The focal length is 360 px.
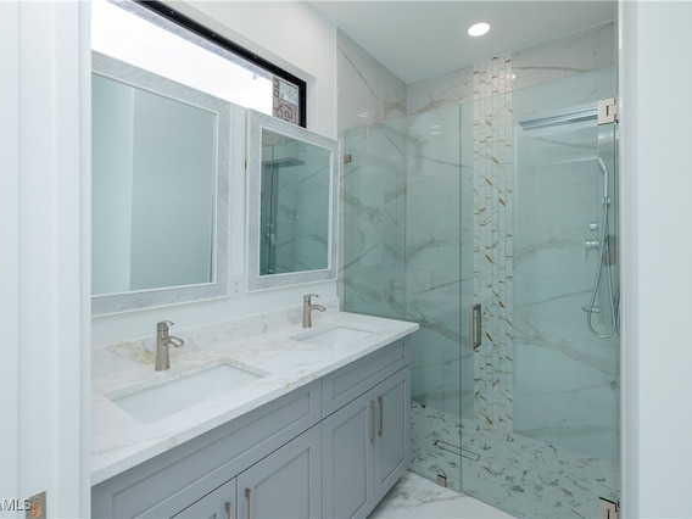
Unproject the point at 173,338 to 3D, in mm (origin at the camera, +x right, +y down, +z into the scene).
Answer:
(-613, 279, 1261)

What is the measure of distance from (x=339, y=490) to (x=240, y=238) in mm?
1132

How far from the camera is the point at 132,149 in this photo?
1280 mm

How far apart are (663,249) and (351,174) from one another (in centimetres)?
189

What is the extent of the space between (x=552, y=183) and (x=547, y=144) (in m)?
0.23

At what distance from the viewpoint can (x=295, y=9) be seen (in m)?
1.92

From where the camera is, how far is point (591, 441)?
1.98 meters

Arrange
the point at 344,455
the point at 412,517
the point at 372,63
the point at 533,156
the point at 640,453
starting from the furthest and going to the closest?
1. the point at 372,63
2. the point at 533,156
3. the point at 412,517
4. the point at 344,455
5. the point at 640,453

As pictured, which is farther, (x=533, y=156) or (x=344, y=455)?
(x=533, y=156)

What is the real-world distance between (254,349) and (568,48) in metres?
2.61

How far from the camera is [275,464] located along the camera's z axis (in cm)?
113

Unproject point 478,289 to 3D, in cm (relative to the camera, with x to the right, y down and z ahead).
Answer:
(78, 18, 214)

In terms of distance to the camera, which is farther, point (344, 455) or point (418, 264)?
point (418, 264)

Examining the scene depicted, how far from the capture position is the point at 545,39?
234 centimetres

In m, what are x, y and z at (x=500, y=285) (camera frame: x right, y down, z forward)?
(0.94, 0.16, 2.23)

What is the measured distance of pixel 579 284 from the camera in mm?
2047

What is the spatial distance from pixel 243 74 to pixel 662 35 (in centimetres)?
171

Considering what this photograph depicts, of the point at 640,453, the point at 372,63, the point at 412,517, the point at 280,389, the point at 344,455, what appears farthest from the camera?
the point at 372,63

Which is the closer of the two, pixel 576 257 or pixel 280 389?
pixel 280 389

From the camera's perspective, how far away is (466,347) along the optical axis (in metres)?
2.07

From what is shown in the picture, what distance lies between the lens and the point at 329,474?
4.49 ft

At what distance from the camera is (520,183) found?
7.01ft

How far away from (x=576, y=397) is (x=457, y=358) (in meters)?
0.70
